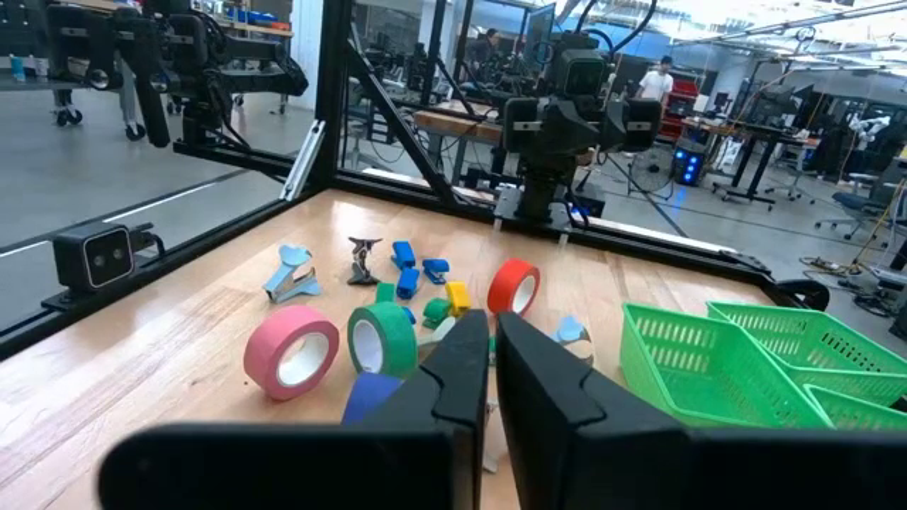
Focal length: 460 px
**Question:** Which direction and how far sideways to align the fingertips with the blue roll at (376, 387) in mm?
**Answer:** It's 54 millimetres left.

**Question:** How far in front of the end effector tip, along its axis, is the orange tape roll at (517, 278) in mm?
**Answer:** Roughly 317 millimetres ahead of the tips.

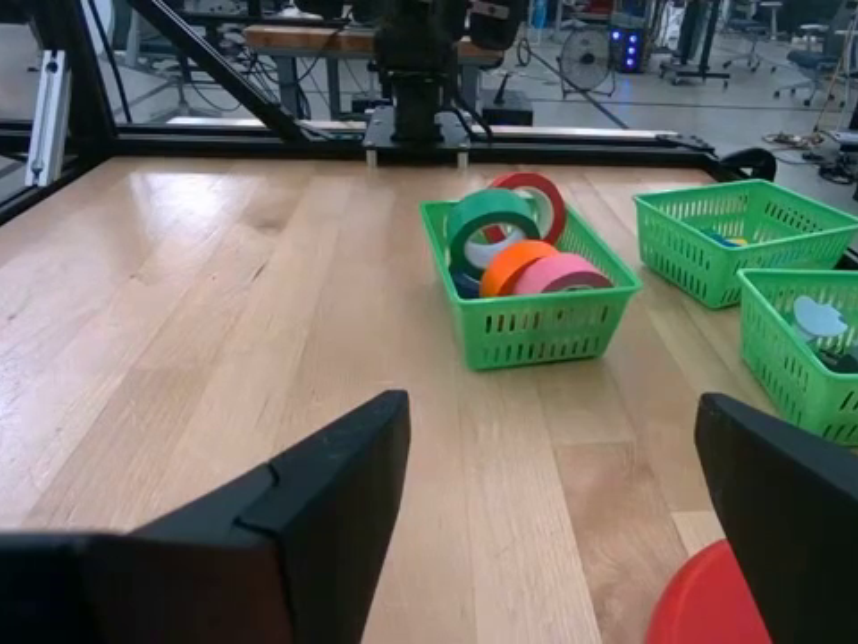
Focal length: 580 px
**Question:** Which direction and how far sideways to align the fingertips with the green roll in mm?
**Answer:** It's 19 millimetres left.

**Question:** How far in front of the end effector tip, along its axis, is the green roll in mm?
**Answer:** Roughly 278 millimetres ahead of the tips.

